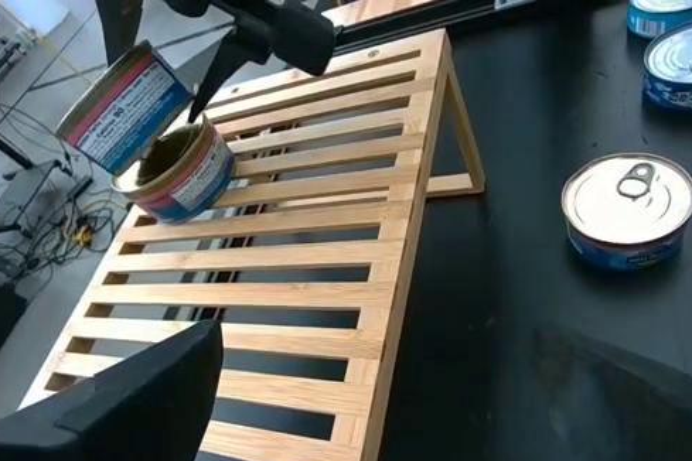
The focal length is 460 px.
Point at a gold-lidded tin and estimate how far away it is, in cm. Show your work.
Pixel: (139, 96)
Opposite edges: (85, 153), (168, 65)
Size in pixels = sqrt((168 - 85)**2 + (153 - 65)**2) = 121 px
Physical size ~ 7.7 cm
Depth = focal length * physical size / size in pixels = 460 * 7.7 / 121 = 29.3 cm
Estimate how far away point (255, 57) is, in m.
0.286
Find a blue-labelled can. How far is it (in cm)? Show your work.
Pixel: (630, 195)
Opposite edges: (629, 154), (629, 270)
Size in pixels = 270 - 154 = 116 px
Physical size ~ 9.3 cm
Depth = focal length * physical size / size in pixels = 460 * 9.3 / 116 = 36.9 cm
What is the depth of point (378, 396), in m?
0.209
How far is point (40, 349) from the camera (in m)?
2.102
